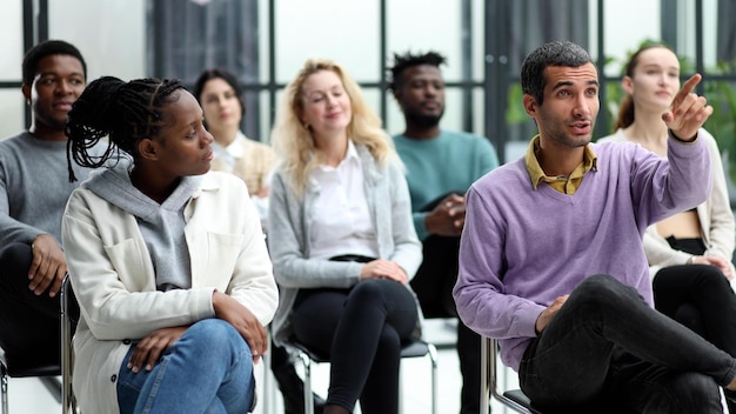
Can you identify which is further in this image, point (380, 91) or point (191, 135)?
point (380, 91)

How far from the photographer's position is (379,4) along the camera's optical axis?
8.35 m

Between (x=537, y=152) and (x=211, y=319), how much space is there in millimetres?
846

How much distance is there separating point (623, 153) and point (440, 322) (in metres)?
4.92

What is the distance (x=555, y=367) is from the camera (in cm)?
365

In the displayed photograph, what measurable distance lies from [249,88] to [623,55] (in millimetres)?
1771

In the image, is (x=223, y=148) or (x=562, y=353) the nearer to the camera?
(x=562, y=353)

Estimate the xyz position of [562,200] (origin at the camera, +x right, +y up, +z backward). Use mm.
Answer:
(412, 14, -3994)

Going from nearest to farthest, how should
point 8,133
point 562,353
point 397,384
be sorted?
point 562,353, point 397,384, point 8,133

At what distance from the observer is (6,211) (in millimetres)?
5088

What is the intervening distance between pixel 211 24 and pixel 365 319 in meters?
3.53

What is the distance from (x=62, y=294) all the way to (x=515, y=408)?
3.45 feet

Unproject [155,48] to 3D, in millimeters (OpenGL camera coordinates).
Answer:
(-895, 667, -7957)

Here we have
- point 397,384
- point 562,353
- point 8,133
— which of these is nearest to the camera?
point 562,353

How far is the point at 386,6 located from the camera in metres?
8.36

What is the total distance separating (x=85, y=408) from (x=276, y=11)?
176 inches

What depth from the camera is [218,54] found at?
8.31 m

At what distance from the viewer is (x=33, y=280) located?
15.4 feet

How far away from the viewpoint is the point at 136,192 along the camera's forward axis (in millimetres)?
4109

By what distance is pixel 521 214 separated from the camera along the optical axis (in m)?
3.99

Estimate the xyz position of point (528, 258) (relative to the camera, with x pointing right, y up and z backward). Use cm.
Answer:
(34, -11, -399)

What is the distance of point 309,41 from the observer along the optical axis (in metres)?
8.35

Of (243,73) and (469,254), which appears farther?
(243,73)
